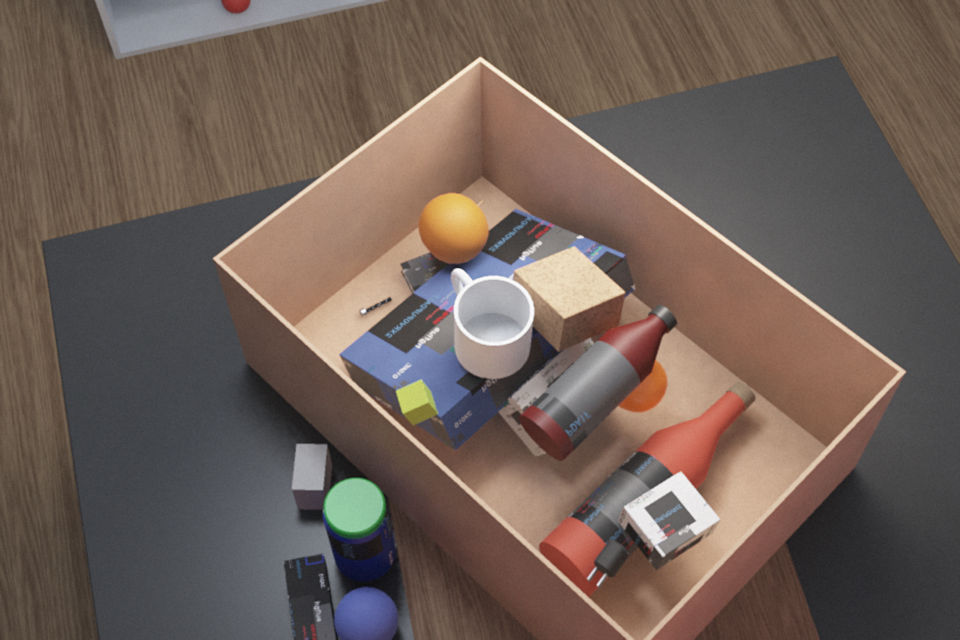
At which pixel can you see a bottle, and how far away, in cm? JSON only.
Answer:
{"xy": [596, 384], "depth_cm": 136.1}

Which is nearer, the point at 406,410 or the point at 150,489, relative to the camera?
the point at 406,410

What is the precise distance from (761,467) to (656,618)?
8.67 inches

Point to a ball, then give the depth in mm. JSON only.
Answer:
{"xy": [366, 615], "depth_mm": 1359}

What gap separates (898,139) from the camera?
261.1 cm

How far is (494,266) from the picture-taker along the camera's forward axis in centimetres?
157.1

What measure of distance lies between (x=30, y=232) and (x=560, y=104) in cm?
105.8

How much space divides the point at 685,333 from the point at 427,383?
34.1 centimetres

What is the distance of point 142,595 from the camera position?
4.728 ft

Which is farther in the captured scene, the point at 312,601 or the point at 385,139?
the point at 385,139

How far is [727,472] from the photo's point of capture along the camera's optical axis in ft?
4.941

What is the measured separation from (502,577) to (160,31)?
5.872 feet

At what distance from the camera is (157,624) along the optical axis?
142.4 cm

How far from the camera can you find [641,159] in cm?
175.0

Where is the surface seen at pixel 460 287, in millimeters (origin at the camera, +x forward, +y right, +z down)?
(1453, -21, -36)

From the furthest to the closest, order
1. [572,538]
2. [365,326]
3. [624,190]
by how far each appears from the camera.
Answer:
[365,326] > [624,190] > [572,538]

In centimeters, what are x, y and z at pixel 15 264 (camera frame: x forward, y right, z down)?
(247.6, -86.6, -10.3)

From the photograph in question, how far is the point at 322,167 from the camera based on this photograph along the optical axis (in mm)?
2589

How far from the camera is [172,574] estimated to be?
4.769 feet
